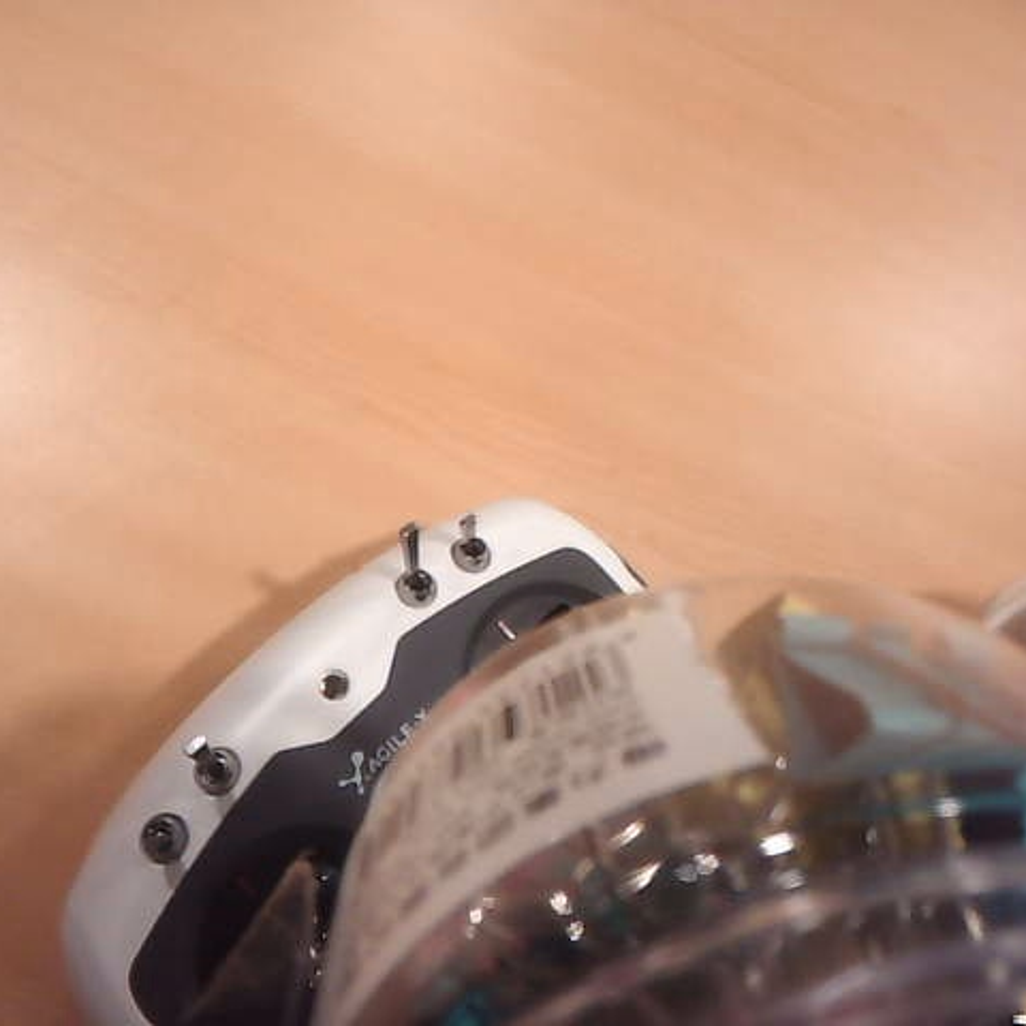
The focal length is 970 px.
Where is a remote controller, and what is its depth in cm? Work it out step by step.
Location: (266, 774)
Endpoints: (73, 974), (561, 514)
Apparent span = sqrt((561 - 73)^2 + (974 - 514)^2) = 671 px
True span: about 15.6 cm
Distance = focal length * true span / apparent span = 970 * 15.6 / 671 = 22.6 cm
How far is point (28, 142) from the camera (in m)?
0.323
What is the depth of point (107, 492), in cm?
29.3
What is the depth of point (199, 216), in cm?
32.7
